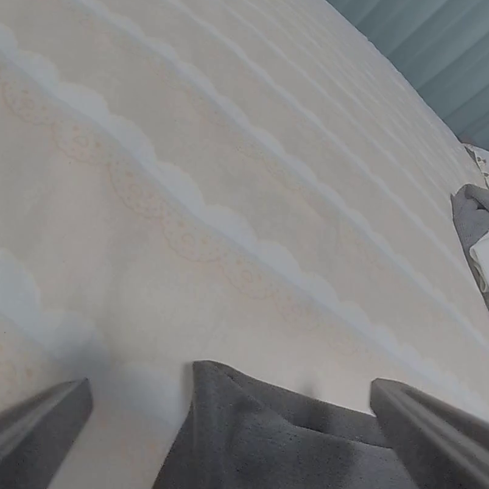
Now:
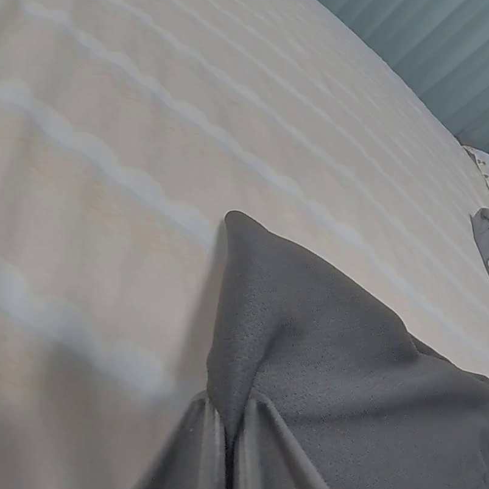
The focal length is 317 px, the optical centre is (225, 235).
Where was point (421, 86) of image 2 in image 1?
[418, 78]
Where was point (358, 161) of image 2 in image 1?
[217, 50]
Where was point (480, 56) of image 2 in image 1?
[484, 47]
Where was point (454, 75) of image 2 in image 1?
[455, 67]
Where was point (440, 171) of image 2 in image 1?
[413, 137]
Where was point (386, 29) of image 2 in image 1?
[380, 14]
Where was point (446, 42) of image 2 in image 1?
[446, 31]
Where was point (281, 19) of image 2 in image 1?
out of view
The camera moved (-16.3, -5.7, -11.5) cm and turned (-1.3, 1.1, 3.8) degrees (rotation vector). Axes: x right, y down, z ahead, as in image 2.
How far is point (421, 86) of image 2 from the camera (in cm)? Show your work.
Same point in image 1: (418, 78)
Lens distortion: too large to triangulate
Estimated depth ≈ 131.1 cm
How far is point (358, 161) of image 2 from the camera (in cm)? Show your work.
Same point in image 1: (217, 50)
Lens distortion: too large to triangulate
Estimated depth ≈ 32.1 cm
